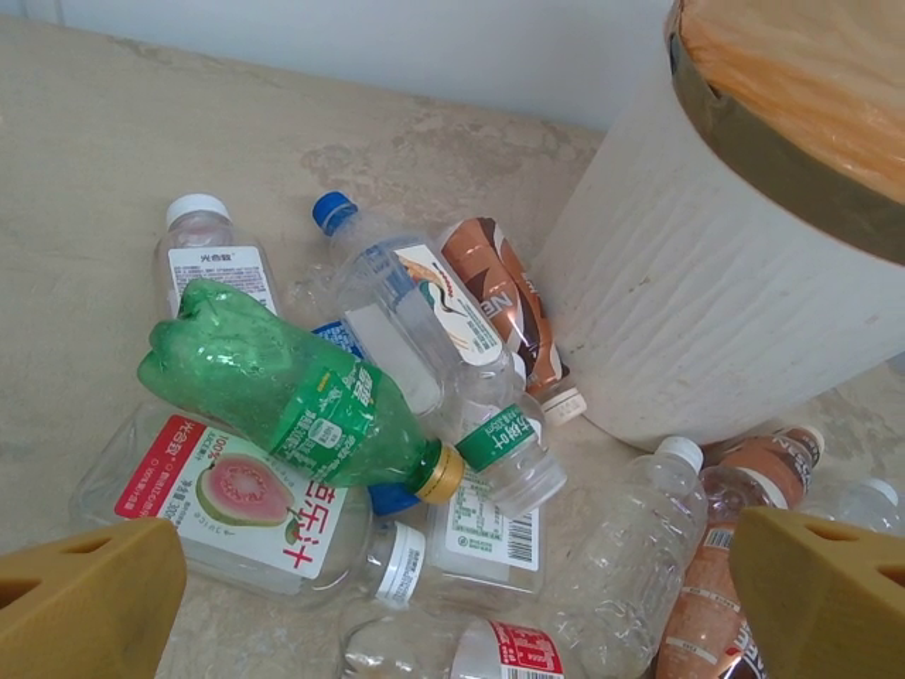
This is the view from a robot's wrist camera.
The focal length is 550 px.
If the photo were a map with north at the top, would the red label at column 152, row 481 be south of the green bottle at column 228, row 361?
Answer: Yes
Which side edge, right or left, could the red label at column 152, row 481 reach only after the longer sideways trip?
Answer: Right
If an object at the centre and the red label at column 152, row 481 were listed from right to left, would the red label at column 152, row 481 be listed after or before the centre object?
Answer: After
